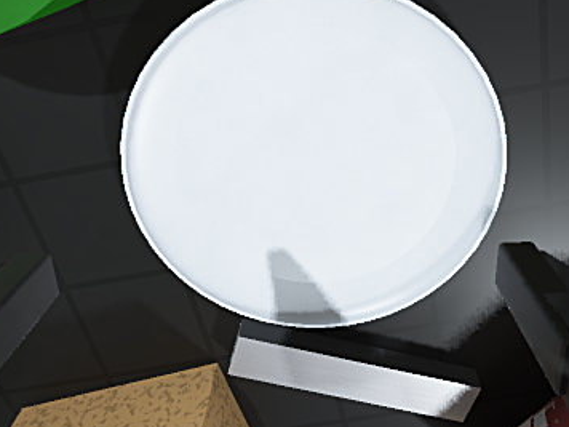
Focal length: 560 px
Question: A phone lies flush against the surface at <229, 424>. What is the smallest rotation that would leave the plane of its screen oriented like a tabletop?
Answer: Around 90 degrees.

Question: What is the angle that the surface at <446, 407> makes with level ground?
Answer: Around 0 degrees.

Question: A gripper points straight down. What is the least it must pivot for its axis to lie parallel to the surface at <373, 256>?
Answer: Around 90 degrees.

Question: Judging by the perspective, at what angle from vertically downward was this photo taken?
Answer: Around 30 degrees.

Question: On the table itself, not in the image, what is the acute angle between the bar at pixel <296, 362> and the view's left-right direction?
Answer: Around 14 degrees.

